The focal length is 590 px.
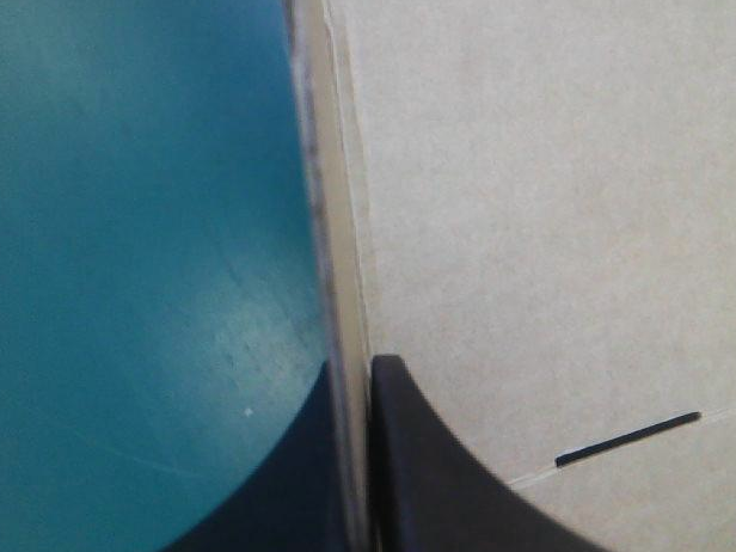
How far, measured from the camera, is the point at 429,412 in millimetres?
94

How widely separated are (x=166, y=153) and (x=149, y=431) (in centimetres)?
12.4

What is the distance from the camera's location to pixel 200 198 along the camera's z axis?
241 millimetres

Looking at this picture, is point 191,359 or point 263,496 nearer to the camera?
point 263,496

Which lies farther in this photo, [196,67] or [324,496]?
[196,67]

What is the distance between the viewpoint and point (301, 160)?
0.233 meters

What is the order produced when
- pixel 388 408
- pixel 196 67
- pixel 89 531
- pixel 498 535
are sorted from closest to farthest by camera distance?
pixel 498 535
pixel 388 408
pixel 196 67
pixel 89 531

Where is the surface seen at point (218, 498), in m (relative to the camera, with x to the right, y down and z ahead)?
(-0.067, 0.100, 0.272)

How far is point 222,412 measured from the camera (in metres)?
0.262

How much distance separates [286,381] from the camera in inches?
10.05

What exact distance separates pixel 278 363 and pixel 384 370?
6.01 inches

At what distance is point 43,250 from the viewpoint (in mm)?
253

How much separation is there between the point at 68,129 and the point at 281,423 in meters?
0.152

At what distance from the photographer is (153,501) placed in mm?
276

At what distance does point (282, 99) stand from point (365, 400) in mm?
155

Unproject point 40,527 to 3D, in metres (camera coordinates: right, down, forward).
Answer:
(-0.155, 0.119, 0.287)

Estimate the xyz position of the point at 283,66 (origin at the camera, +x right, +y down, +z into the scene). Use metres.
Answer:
(-0.033, -0.082, 0.226)

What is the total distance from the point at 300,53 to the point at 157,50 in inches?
2.27

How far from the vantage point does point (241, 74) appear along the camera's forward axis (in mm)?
228

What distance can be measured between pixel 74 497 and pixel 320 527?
10.36 inches

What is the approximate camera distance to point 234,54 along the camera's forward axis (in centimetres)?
22.6

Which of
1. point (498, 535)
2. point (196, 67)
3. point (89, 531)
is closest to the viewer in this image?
point (498, 535)
